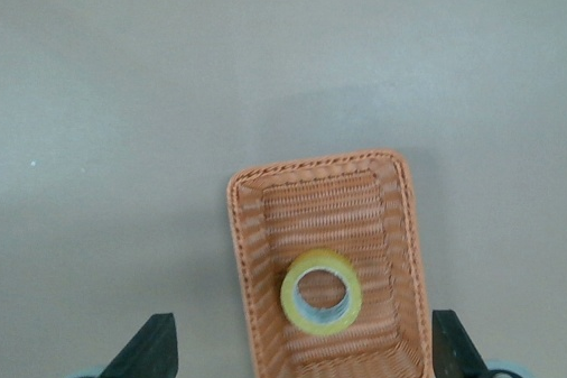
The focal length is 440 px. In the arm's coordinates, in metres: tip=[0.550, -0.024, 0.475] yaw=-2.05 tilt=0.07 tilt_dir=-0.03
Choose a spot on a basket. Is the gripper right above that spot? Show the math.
Basket: pixel (405, 227)
Where the gripper would land: (332, 183)
Error right in the image ≈ 0.097 m
Error up in the image ≈ -0.054 m
Image right, in the arm's axes = (cos(yaw), sin(yaw)) = (cos(-2.05), sin(-2.05)) = (-0.461, -0.887)
Image up, in the arm's axes = (-sin(yaw), cos(yaw)) = (0.887, -0.461)
Move = error right * image right + error up * image up = 0.097 * (-0.461, -0.887) + (-0.054) * (0.887, -0.461) = (-0.093, -0.061) m
Goal = tip + move = (0.550, -0.024) + (-0.093, -0.061) = (0.457, -0.085) m
Distance to move = sqrt((-0.093)^2 + (-0.061)^2) = 0.111 m
Lined up (within 0.02 m)? 0.111 >= 0.02, so no
